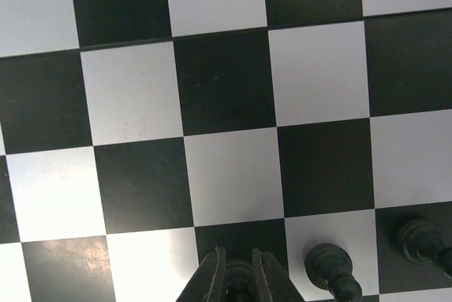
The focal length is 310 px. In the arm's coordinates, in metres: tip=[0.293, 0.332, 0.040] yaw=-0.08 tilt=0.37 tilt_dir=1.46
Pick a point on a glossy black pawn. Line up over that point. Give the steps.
Glossy black pawn: at (329, 264)
Where the gripper would land: (239, 268)
Gap right in the image ≈ 0.029 m
Gap up in the image ≈ -0.002 m
Image right, in the arm's axes = (cos(yaw), sin(yaw)) = (cos(-0.08), sin(-0.08)) = (0.997, -0.080)
Image up, in the arm's axes = (-sin(yaw), cos(yaw)) = (0.080, 0.997)
Move = gap right × image right + gap up × image up = 0.029 × (0.997, -0.080) + (-0.002) × (0.080, 0.997) = (0.029, -0.004) m
Target = tip + move = (0.293, 0.332) + (0.029, -0.004) = (0.322, 0.328) m
Distance to move = √(0.029² + (-0.004)²) = 0.029 m
Lined up already (within 0.02 m)? 0.029 ≥ 0.02, so no
